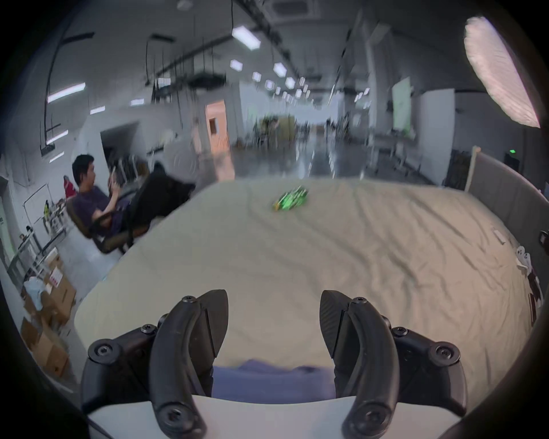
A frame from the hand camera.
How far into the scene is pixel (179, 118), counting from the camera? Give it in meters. 5.450 m
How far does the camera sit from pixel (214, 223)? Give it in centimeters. 59.1 cm
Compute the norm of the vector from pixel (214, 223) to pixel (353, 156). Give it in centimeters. 432.6 cm
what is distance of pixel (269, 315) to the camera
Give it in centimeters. 27.9 cm
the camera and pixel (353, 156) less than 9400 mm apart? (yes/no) Yes
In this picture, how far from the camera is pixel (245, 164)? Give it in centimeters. 386.5 cm
